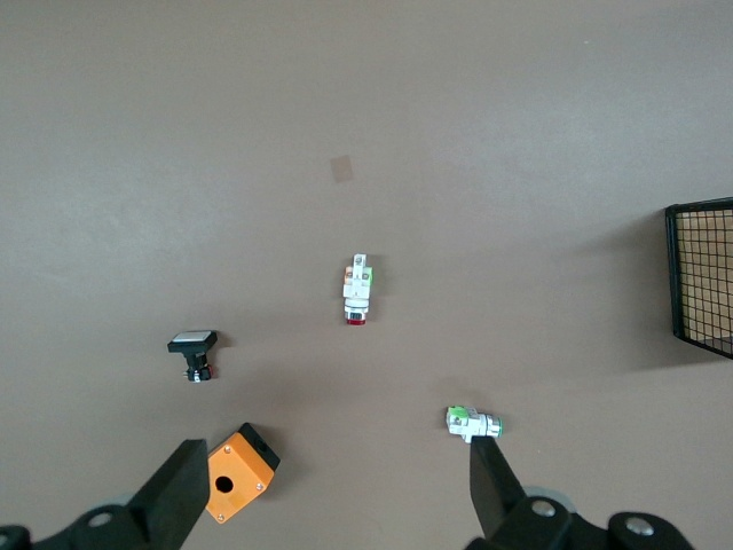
If you stretched a string from pixel 52,402 straight to pixel 400,297, how long would it be in m? -> 0.49
Is distance camera to pixel 677,72 smaller than 0.2 m? Reply YES or NO. -> NO
Could you estimate how far pixel 410,298 is from the camera in m? -> 0.54
How far is pixel 52,402 from me, looking through this camera in m? -> 0.59
What's the range from the camera to pixel 499,335 in m? -> 0.54
distance camera pixel 120,289
Answer in m. -> 0.56
